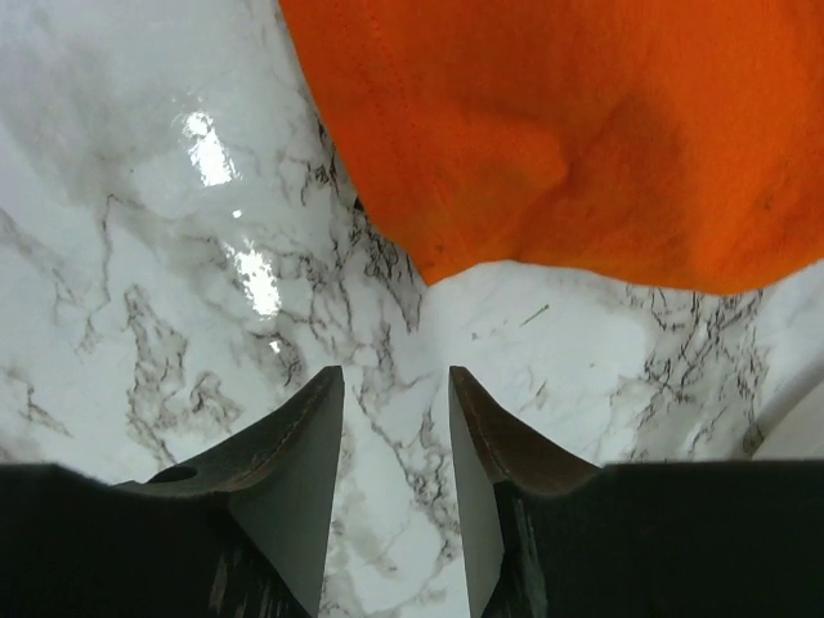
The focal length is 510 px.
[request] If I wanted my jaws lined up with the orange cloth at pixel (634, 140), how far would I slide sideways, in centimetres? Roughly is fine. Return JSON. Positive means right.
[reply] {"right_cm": 6}
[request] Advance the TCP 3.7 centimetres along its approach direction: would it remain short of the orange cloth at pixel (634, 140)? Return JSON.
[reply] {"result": false}
